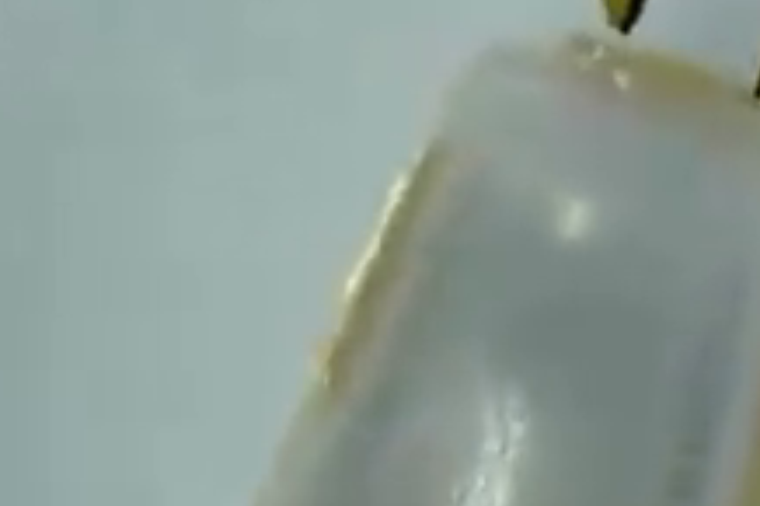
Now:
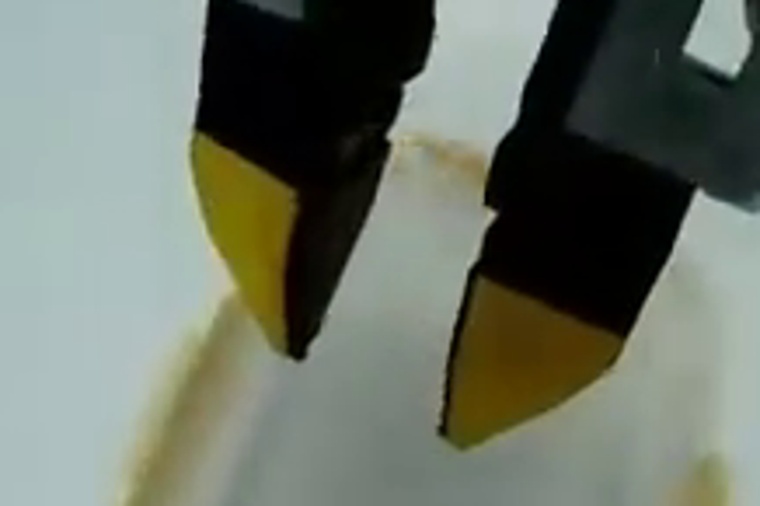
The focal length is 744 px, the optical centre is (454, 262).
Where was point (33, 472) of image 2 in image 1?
[179, 353]
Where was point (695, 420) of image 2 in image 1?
out of view
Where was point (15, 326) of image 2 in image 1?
[157, 221]
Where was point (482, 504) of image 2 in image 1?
[603, 368]
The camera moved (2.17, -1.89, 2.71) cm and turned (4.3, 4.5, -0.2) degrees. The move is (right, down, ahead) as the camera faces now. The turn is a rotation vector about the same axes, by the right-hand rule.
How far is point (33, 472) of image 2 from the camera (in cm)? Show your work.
In image 1: (179, 353)
Lens distortion: too large to triangulate
Estimated depth ~ 20.3 cm
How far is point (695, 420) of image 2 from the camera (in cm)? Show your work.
In image 1: out of view, so can't triangulate
Estimated depth ~ 23.1 cm
